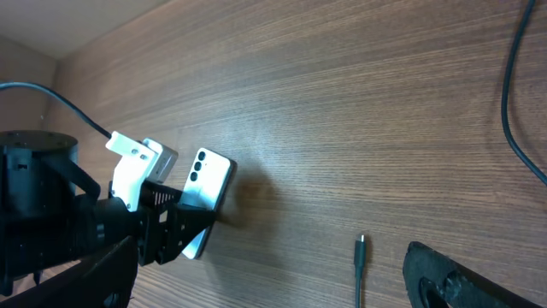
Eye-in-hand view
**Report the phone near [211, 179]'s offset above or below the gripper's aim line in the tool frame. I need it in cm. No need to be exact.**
down: 12

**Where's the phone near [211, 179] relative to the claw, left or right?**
left

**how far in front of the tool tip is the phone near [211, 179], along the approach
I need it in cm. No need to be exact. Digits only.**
26

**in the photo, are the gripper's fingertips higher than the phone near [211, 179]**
no

